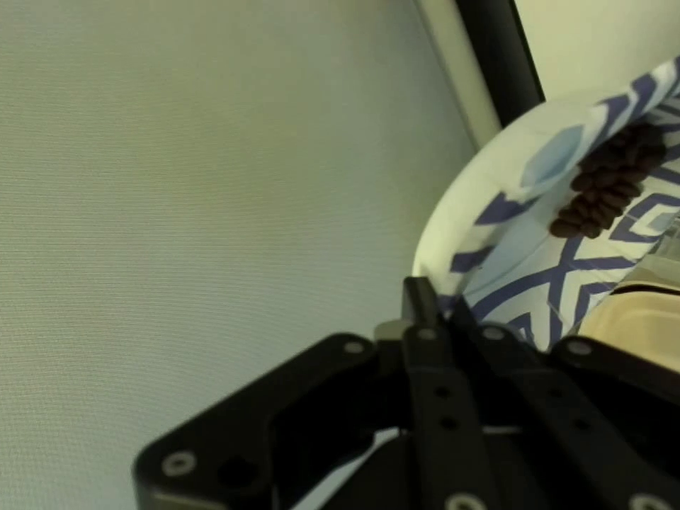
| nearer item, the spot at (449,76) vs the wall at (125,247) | wall at (125,247) |
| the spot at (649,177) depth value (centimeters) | 19.1 |
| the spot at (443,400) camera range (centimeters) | 9.5 |
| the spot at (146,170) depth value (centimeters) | 33.0 |
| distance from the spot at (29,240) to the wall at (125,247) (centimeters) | 5.2 |
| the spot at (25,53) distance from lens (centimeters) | 28.7 |
